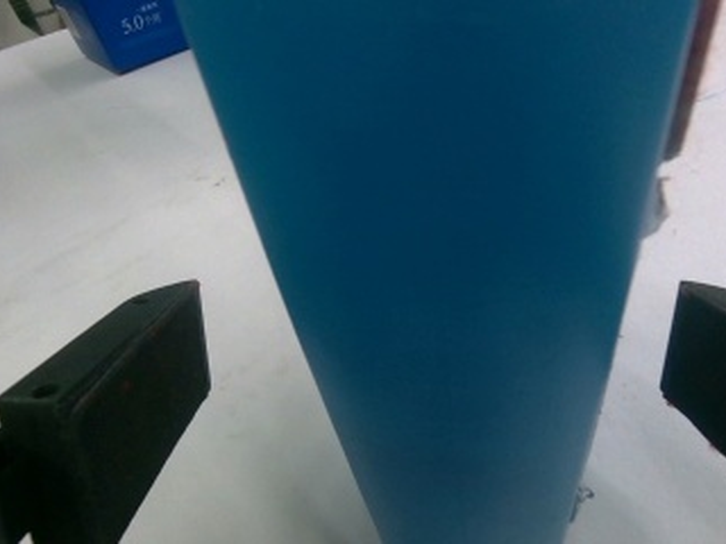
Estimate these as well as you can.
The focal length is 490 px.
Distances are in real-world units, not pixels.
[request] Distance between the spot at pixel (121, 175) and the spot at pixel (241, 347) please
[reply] The distance is about 19.4 cm.
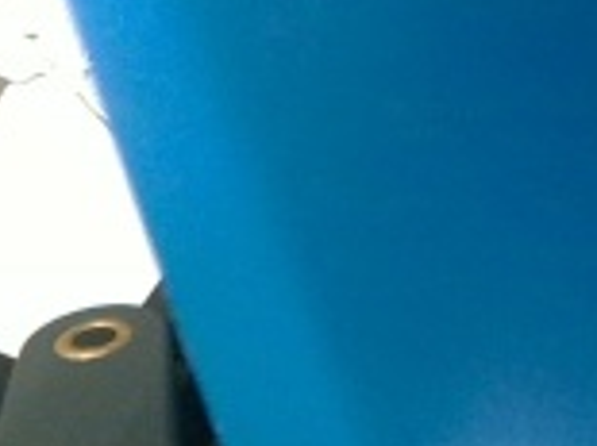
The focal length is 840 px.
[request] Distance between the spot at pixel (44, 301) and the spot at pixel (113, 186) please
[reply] The distance is about 30.9 cm.
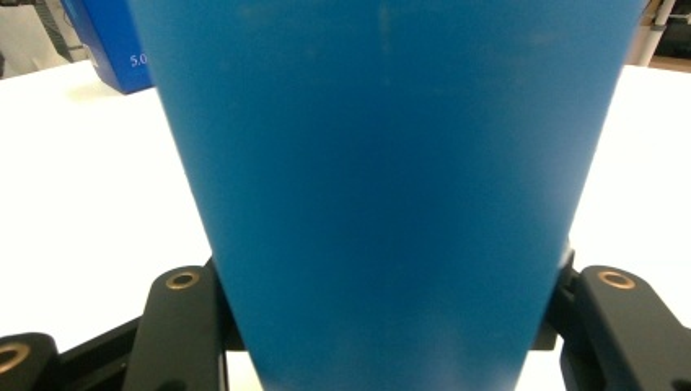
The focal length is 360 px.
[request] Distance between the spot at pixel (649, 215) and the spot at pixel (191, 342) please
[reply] The distance is about 26.1 cm.
